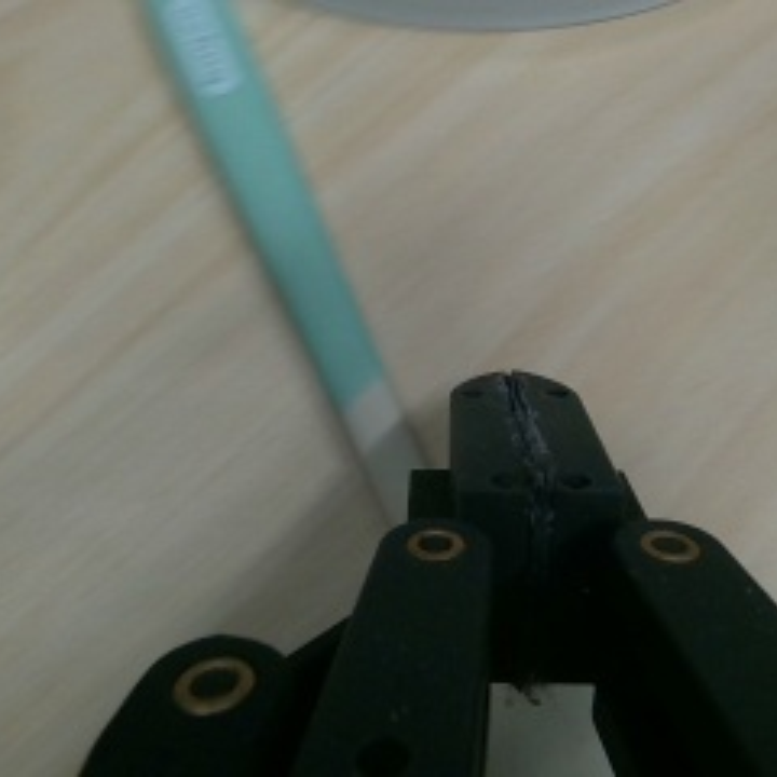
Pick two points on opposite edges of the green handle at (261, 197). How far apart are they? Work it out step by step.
Actual size ≈ 1.3 cm
Edge pixels: (238, 208), (303, 179)
Size in pixels = √((303 - 238)² + (208 - 179)²) = 71 px
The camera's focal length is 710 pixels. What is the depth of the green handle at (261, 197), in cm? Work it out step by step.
Distance = focal length · actual size / size in pixels = 710 · 1.3 / 71 = 13.0 cm
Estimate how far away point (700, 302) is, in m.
0.12
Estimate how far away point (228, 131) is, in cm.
13.2
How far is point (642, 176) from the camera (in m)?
0.13
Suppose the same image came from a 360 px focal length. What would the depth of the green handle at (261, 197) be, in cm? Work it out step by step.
Distance = focal length · actual size / size in pixels = 360 · 1.3 / 71 = 6.6 cm
